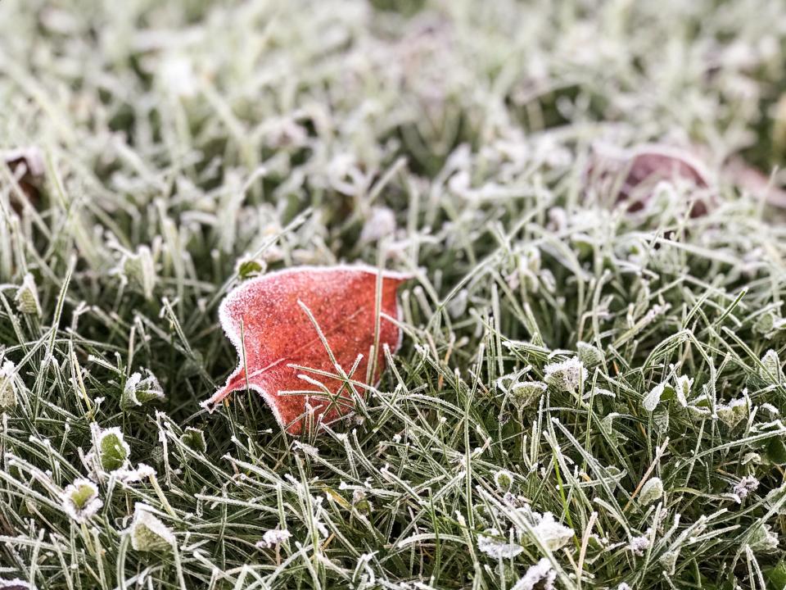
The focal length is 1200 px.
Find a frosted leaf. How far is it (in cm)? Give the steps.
Location: (299, 342)
Opposite edges: (202, 403), (407, 277)
Size in the image = √((407 - 202)² + (403 - 277)²) = 241 px
Physical size ≈ 6.3 cm
Depth = focal length · physical size / size in the image = 1200 · 6.3 / 241 = 31.4 cm
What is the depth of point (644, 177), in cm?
39.2
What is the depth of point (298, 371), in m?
0.312
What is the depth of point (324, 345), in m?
0.311
